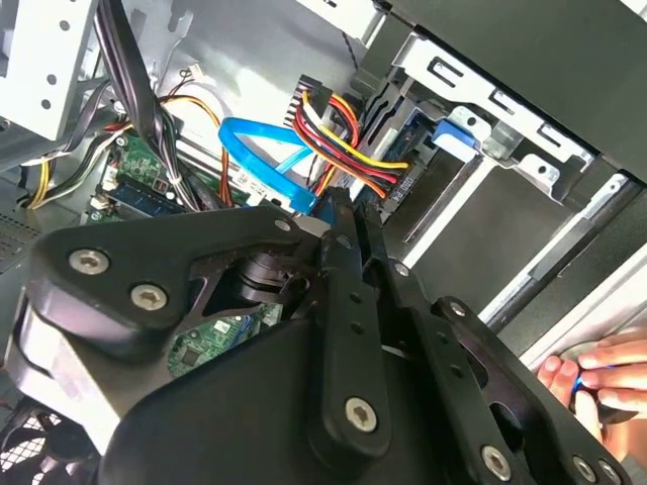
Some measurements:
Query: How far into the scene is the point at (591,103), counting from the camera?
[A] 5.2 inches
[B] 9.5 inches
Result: [A] 5.2 inches
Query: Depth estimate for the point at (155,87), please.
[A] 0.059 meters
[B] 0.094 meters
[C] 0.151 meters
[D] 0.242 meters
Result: [D] 0.242 meters
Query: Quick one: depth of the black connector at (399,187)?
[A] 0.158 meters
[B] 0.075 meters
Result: [A] 0.158 meters
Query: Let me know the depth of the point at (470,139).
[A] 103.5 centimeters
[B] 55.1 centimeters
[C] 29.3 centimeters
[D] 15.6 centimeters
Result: [D] 15.6 centimeters
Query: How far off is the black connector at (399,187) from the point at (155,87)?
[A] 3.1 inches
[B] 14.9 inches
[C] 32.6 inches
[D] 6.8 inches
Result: [D] 6.8 inches
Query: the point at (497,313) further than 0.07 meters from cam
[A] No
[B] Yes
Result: [B] Yes
